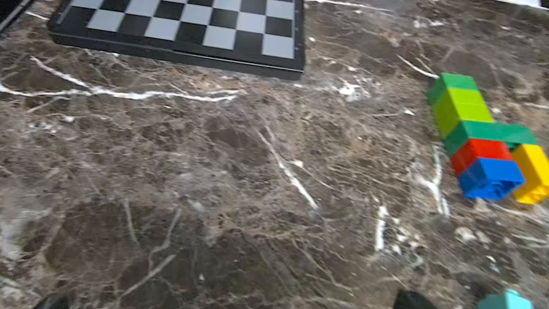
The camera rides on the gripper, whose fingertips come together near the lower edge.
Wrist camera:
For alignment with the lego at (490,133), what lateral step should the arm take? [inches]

9.4 in to the right

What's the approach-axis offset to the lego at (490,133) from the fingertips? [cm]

19.9 cm

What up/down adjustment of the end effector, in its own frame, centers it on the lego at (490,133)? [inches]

2.3 in down

